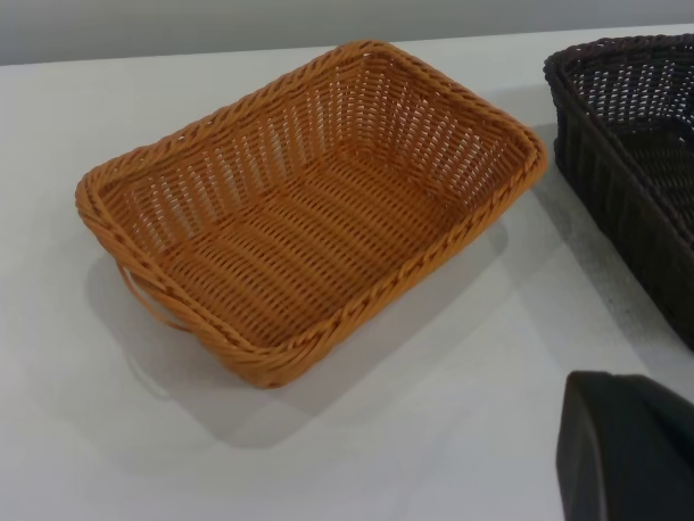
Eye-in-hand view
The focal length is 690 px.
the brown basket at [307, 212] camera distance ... 59 centimetres
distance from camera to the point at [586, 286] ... 56 centimetres
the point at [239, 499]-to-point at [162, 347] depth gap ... 8 centimetres
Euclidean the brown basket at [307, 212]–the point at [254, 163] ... 6 centimetres
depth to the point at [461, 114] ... 58 centimetres
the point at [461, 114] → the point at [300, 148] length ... 14 centimetres
